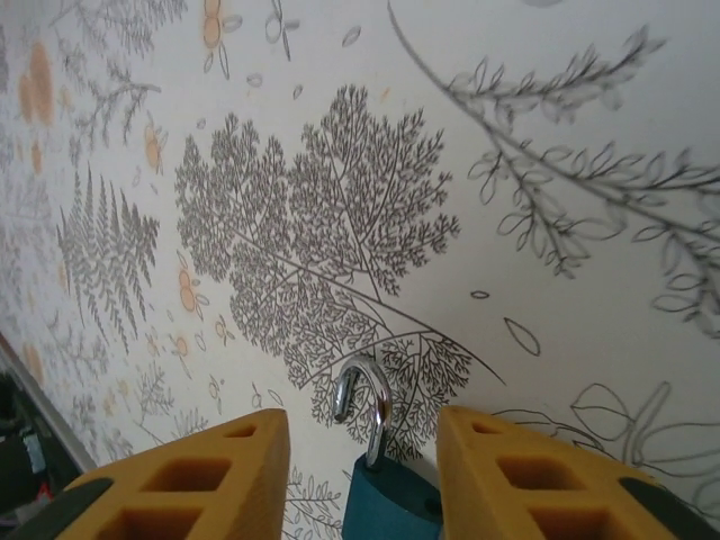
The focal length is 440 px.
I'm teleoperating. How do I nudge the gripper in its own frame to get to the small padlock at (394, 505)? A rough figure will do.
0.01 meters to the right, 0.02 meters down, 0.00 meters back

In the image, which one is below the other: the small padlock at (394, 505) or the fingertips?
the small padlock at (394, 505)

